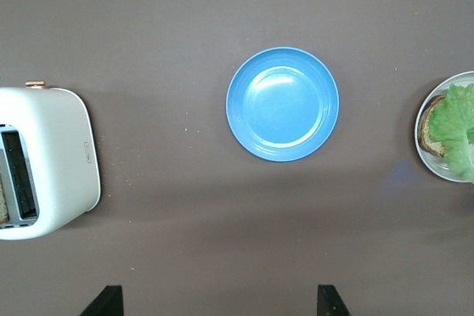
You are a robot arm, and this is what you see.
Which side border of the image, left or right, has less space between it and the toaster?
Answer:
Left.
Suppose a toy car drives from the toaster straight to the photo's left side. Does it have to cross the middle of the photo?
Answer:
No.
